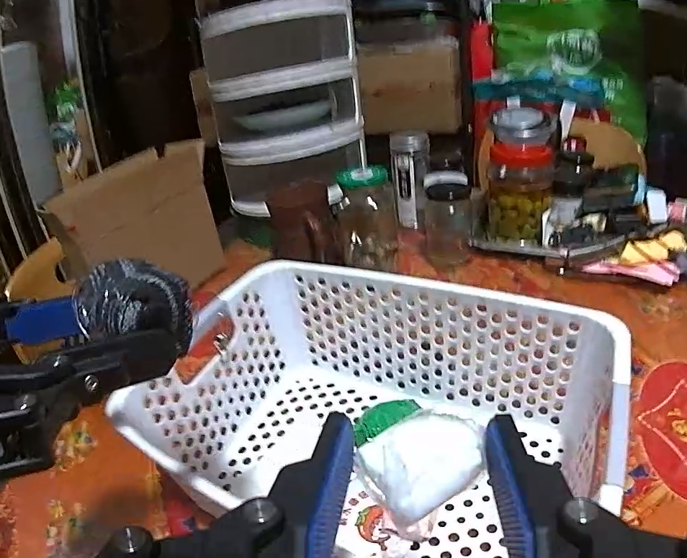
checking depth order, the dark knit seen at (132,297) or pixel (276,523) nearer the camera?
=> Pixel (276,523)
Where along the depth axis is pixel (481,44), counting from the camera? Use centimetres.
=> 97.9 centimetres
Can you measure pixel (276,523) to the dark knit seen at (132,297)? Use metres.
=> 0.109 metres
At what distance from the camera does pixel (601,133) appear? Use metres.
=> 0.850 metres
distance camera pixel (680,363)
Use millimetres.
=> 356 millimetres
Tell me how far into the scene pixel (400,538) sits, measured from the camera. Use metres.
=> 0.262 metres
